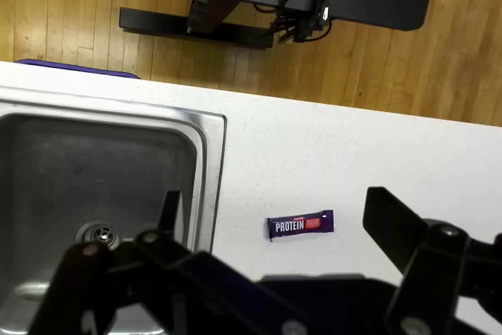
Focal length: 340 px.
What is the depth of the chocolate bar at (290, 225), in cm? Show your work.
Actual size ≈ 14.0 cm
Opposite edges: (267, 229), (333, 220)
Size in pixels = √((333 − 267)² + (229 − 220)²) = 67 px
Depth = focal length × actual size / size in pixels = 340 × 14.0 / 67 = 71.0 cm
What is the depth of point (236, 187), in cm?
65.2
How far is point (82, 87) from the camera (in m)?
0.575
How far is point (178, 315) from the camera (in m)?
0.097
